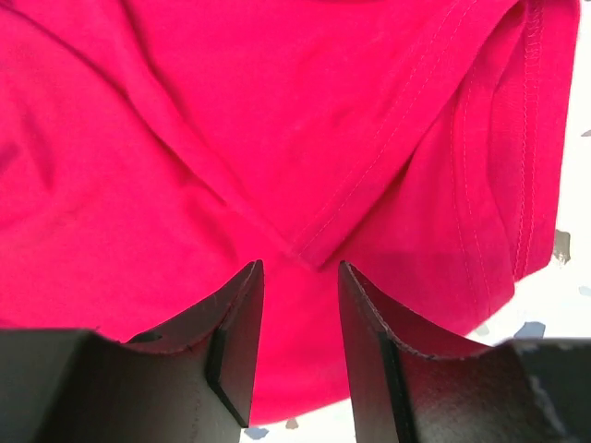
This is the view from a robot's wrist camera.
What distance is point (178, 100) from the camera at, in cm? 20.8 centimeters or so.
Q: distance between point (539, 330) and point (141, 203), in cm? That's roughly 24.1 centimeters.
closer one? point (141, 203) / point (417, 181) Point (417, 181) is the nearer one.
Estimate the distance that separates point (520, 238) and point (417, 181). I need it in cm. 5.5 centimeters
Estimate how far from the lens point (205, 251) is. I need it in cm. Approximately 22.6 centimeters.
For this image, determine the depth of point (539, 330). I need it in cm. About 18.4 centimeters.
Along the viewing direction, how far away is point (488, 140), in cm? About 16.8 centimeters.
What depth would a depth sensor at the camera report for point (520, 238), in cm? Roughly 17.1 centimeters.
